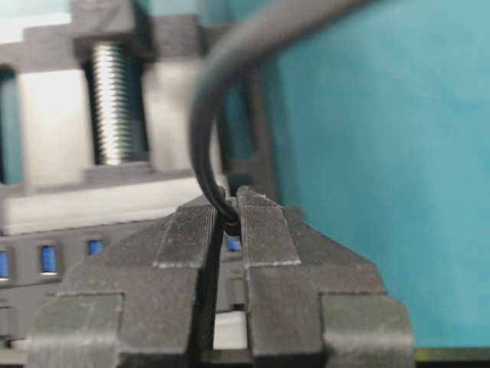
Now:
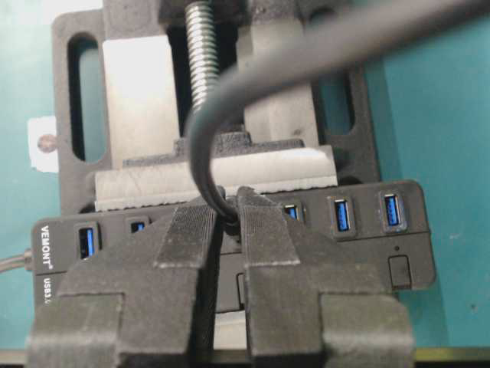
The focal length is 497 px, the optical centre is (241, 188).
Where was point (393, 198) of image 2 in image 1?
hidden
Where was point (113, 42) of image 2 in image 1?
[31, 74]
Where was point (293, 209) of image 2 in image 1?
hidden
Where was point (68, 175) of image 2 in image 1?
out of view
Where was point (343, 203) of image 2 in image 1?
hidden
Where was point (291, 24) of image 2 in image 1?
[195, 61]
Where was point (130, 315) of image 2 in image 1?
on the gripper
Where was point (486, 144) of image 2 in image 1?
[375, 167]
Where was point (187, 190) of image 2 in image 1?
[93, 215]
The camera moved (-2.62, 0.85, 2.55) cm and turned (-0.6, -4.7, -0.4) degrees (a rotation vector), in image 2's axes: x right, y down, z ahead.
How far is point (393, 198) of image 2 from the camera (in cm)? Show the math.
In image 1: hidden, so can't triangulate
Estimated depth ~ 20.5 cm
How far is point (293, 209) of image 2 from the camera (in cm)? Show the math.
In image 1: hidden, so can't triangulate
Estimated depth ~ 20.2 cm
